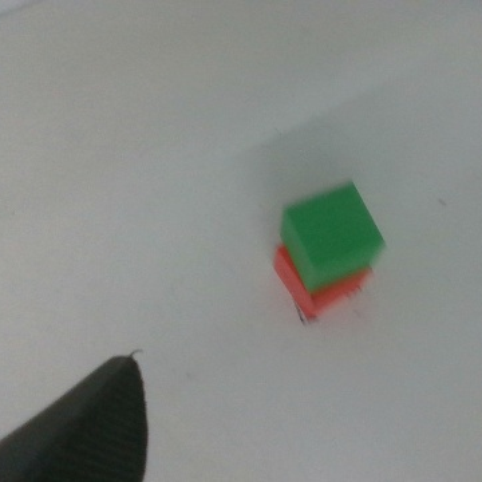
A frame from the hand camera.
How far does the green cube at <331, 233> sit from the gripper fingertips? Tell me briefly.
It measures 0.252 m.
